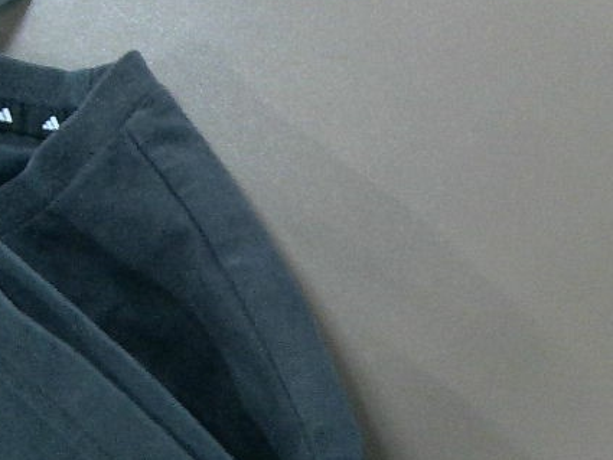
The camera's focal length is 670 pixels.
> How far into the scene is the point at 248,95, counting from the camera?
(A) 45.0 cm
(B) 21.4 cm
(B)
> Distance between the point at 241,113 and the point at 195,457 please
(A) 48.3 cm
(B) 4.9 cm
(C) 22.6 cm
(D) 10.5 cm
(D)
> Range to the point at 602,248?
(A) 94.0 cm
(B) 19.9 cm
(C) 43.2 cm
(B)
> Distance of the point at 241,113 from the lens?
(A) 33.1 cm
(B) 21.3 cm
(B)
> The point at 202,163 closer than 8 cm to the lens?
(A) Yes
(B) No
(B)
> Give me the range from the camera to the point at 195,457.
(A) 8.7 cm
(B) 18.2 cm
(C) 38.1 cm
(B)
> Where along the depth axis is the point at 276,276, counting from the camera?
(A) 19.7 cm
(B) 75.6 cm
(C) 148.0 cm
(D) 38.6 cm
(A)
